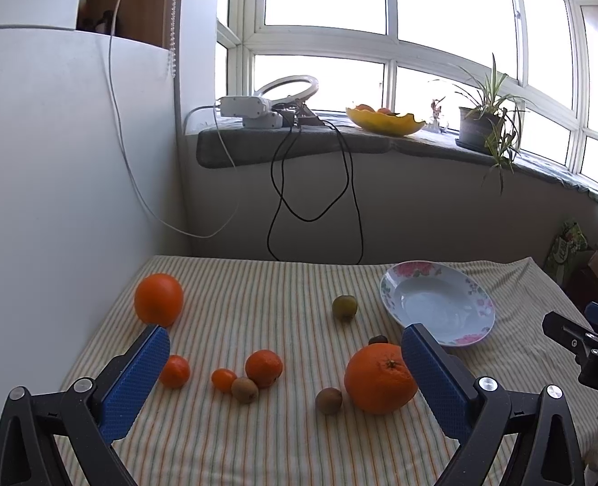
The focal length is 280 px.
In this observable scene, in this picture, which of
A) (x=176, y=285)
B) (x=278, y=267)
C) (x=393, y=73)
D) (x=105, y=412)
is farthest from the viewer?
(x=393, y=73)

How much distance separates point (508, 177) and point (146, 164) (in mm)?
853

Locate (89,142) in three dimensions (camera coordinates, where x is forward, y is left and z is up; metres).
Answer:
(0.261, 0.267, 0.131)

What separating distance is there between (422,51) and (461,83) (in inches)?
10.85

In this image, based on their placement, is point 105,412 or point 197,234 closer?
point 105,412

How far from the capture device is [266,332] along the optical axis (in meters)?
0.324

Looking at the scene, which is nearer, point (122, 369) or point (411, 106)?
point (122, 369)

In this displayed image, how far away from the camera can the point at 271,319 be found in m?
0.344

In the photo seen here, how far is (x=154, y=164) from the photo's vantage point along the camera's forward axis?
0.454 m

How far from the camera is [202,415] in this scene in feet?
0.703

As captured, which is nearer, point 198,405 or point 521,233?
point 198,405

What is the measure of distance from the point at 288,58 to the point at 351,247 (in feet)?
3.243

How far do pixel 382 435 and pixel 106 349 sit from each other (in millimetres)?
325

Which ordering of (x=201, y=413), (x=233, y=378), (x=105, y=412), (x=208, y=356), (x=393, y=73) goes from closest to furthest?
(x=105, y=412) < (x=201, y=413) < (x=233, y=378) < (x=208, y=356) < (x=393, y=73)

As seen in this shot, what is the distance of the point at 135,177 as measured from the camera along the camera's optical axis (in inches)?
15.35

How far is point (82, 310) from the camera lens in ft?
0.868

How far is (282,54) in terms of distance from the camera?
1068 mm

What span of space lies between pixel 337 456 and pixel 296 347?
0.139 metres

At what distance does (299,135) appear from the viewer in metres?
0.542

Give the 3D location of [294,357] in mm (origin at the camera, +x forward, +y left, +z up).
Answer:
(291, 4, -129)

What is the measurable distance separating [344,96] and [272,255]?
3.122 ft

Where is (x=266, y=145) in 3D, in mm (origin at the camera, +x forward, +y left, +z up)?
(547, 66, 204)

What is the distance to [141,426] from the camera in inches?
7.42
